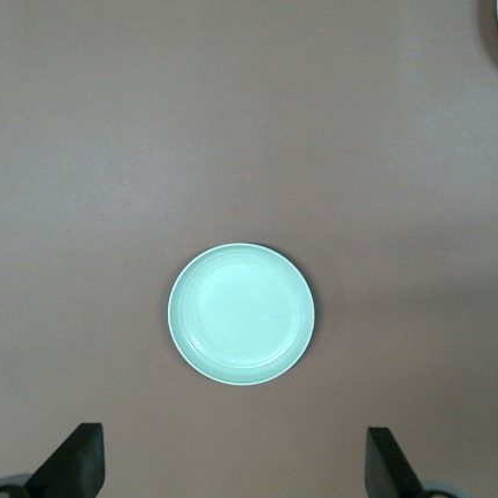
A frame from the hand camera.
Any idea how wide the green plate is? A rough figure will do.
Approx. 20 cm.
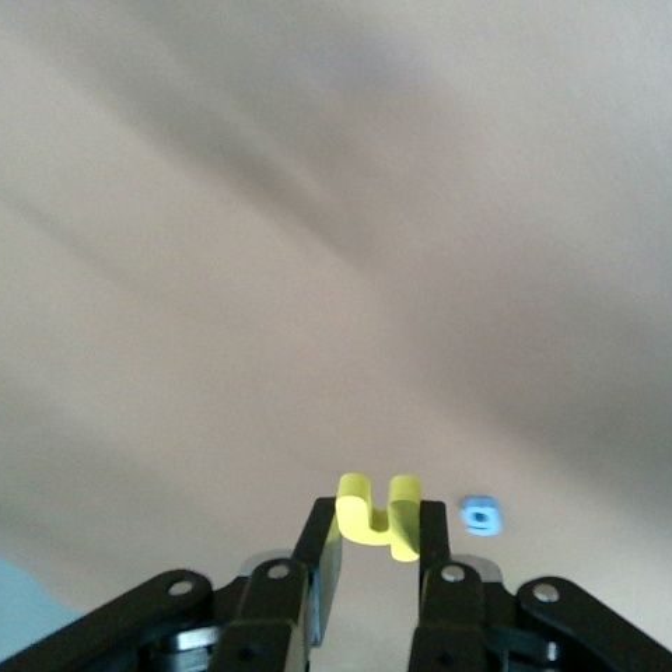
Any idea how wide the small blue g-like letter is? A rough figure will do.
Approx. 3 cm.
